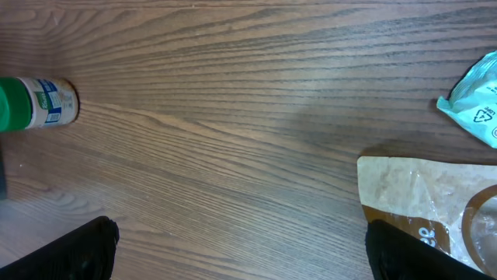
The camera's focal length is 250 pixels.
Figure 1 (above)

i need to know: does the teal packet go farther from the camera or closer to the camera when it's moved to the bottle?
Farther.
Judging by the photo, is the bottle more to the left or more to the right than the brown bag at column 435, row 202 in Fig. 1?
Left.
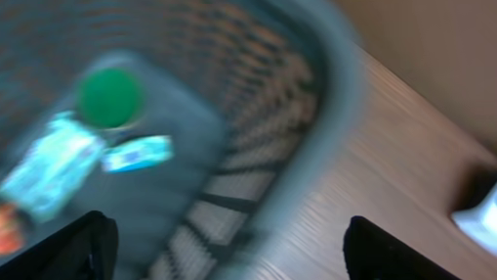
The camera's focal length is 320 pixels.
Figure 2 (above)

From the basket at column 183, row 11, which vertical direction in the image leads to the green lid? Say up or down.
Down.
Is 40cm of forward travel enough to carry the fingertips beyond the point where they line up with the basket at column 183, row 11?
Yes.
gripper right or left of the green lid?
Right.
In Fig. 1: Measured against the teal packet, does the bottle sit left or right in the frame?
Left.
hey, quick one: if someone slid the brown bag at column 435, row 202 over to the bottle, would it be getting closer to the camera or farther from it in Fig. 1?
Farther.
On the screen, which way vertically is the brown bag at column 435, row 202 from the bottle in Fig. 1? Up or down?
Down.
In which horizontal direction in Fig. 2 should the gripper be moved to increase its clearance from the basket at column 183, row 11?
Right.
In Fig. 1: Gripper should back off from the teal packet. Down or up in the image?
Down.
